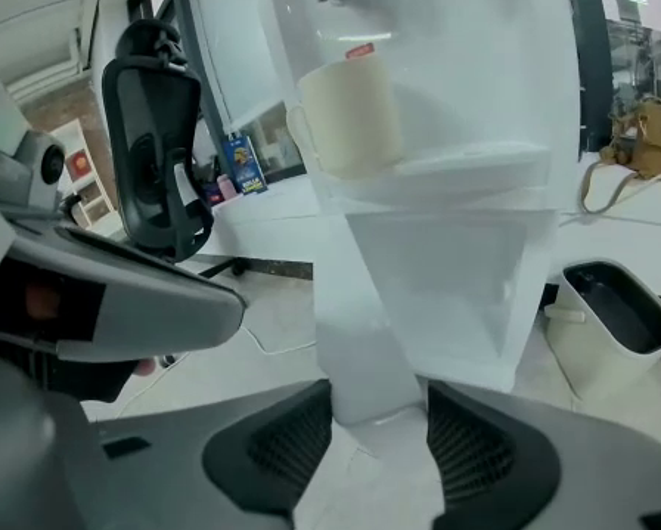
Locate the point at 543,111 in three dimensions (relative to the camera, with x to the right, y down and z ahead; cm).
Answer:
(16.8, -13.3, 10.9)

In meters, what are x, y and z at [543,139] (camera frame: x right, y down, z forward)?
(0.174, -0.112, 0.120)

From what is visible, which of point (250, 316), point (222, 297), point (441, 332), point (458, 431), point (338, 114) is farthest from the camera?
point (250, 316)

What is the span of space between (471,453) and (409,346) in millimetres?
441

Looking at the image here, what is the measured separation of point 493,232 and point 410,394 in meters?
0.257

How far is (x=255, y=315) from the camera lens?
0.900 meters

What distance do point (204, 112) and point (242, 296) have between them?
1.095 meters

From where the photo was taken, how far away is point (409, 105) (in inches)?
7.56

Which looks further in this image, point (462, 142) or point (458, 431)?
point (462, 142)

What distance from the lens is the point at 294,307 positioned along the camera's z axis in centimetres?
85.3

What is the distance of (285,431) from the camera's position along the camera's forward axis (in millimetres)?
70

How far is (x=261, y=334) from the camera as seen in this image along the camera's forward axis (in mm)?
788

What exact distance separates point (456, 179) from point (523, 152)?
0.061 metres

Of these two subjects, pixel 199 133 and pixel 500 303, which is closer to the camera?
pixel 500 303

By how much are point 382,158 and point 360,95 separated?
0.055 meters

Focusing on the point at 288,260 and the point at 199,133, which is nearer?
the point at 288,260

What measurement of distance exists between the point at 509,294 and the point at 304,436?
33.8 centimetres

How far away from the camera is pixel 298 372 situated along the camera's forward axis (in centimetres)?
59.3

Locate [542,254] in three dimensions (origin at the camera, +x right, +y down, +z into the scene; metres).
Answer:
(0.252, -0.014, 0.193)

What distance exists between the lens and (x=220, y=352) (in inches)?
30.96

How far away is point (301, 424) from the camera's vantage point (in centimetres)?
7.9

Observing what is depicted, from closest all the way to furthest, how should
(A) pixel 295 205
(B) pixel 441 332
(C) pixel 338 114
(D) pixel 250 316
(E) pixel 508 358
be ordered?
1. (C) pixel 338 114
2. (E) pixel 508 358
3. (B) pixel 441 332
4. (A) pixel 295 205
5. (D) pixel 250 316

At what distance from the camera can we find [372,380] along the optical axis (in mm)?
97
